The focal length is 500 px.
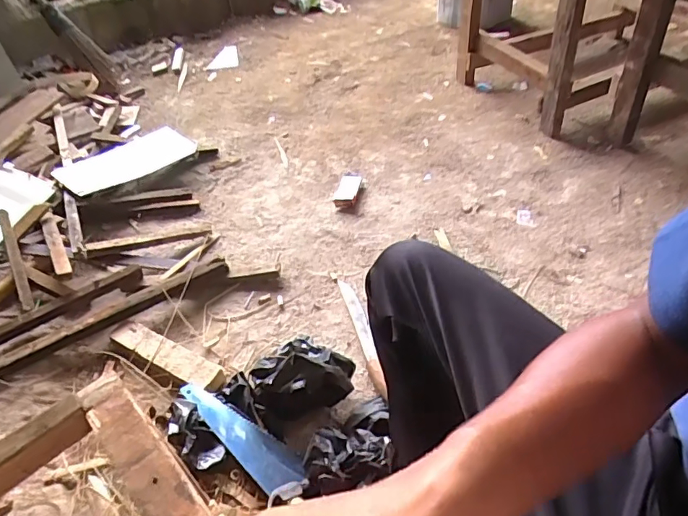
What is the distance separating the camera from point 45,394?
921 millimetres

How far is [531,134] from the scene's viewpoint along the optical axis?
1.470 metres

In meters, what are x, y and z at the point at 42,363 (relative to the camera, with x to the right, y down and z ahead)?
(-0.584, 0.205, 0.959)

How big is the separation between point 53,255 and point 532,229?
1.100 metres

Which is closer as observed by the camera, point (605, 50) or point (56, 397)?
point (56, 397)

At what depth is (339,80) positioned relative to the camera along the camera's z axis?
5.978 feet

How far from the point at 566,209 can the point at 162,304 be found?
981 mm

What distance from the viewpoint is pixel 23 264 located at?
1.079 m

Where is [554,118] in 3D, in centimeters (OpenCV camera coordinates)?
(59.2, -39.1, 139.4)

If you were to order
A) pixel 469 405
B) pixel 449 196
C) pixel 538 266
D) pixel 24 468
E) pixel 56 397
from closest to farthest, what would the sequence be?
pixel 24 468 < pixel 469 405 < pixel 56 397 < pixel 538 266 < pixel 449 196

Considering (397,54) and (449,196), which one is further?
(397,54)

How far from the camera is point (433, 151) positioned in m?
1.448

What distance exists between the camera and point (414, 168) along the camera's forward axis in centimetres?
140.1

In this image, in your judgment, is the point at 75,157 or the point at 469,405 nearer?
the point at 469,405

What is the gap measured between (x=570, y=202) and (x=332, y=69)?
106.0 centimetres

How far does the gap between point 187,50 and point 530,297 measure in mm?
1685

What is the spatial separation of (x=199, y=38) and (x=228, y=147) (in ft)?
2.668

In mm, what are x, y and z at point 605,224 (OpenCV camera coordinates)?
(616, -79, 1167)

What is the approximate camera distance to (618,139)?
1.396 meters

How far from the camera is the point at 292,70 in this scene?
1.927 m

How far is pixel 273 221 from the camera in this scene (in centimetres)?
126.6

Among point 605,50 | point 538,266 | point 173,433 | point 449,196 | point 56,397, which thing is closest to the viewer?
point 173,433

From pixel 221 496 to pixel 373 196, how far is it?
2.642 feet
